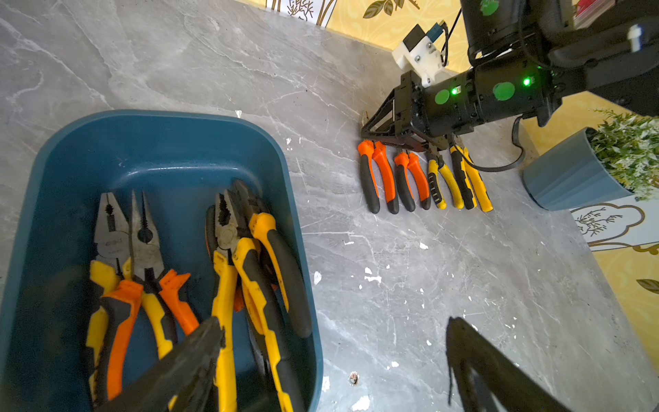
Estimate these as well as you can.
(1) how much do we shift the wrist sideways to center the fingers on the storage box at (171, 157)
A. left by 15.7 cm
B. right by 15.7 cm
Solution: A
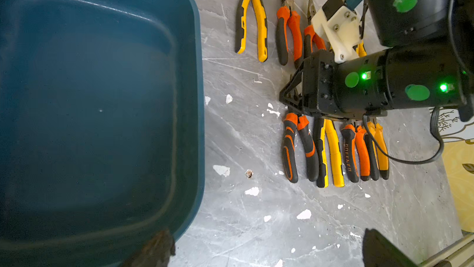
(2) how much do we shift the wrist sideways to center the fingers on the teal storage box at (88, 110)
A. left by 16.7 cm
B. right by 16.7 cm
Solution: A
